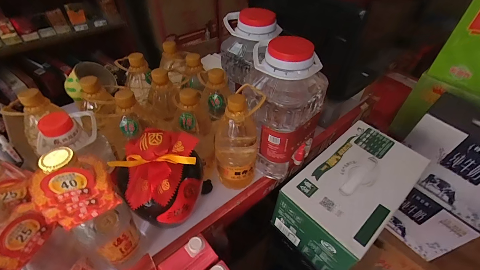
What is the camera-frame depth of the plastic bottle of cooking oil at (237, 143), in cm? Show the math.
Edge pixels: (245, 83), (230, 188)
Real span across the view ~ 21.9 cm
Span in the image = sqrt((245 - 230)**2 + (188 - 83)**2) = 106 px
Focal length ~ 250 px
Depth = focal length * real span / span in the image = 250 * 21.9 / 106 = 51.7 cm
